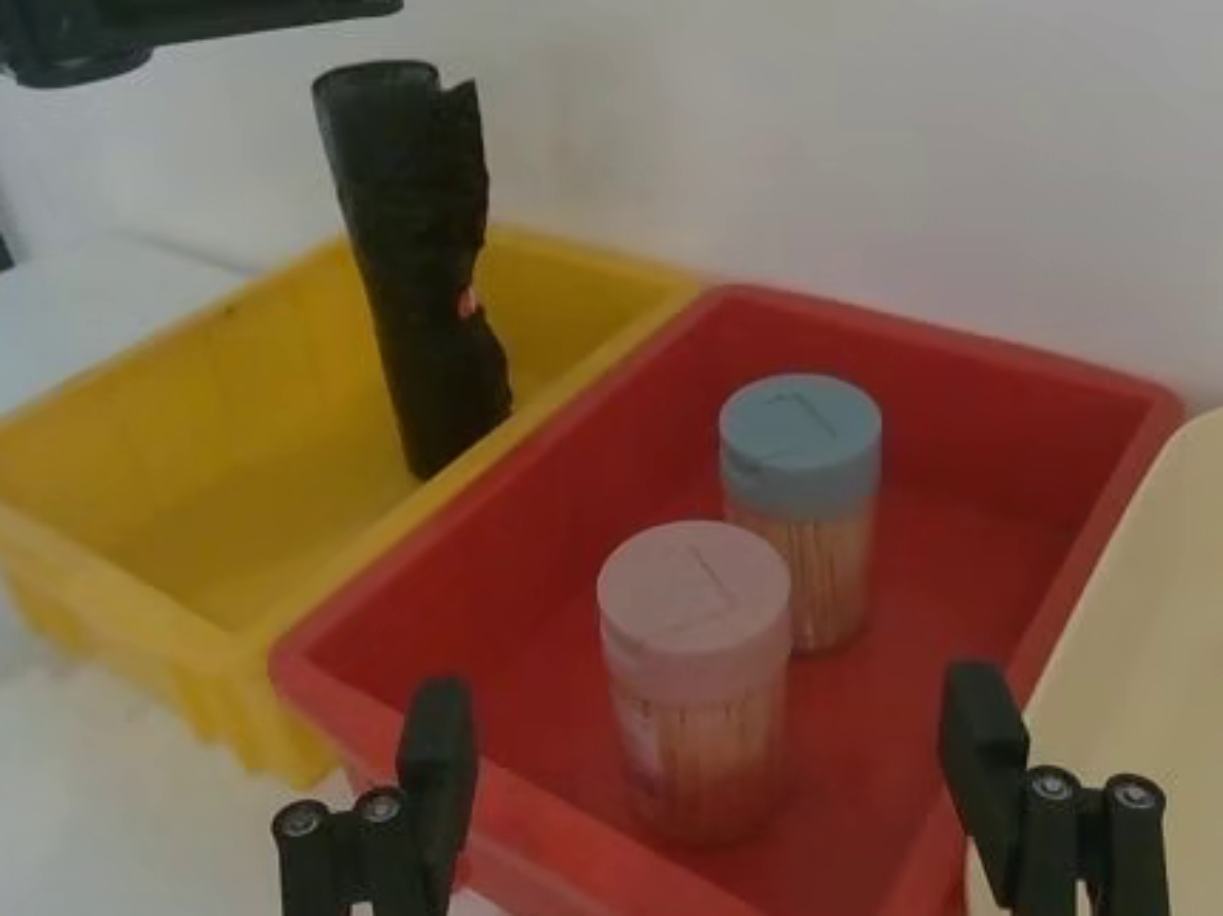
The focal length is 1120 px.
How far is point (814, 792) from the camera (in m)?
0.340
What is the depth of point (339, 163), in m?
0.386
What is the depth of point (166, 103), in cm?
64.3
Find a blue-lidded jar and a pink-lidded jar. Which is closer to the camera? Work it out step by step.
Blue-lidded jar: pixel (803, 502), depth ≈ 34.2 cm
Pink-lidded jar: pixel (689, 675), depth ≈ 28.2 cm
Depths: 28.2 < 34.2
Answer: pink-lidded jar
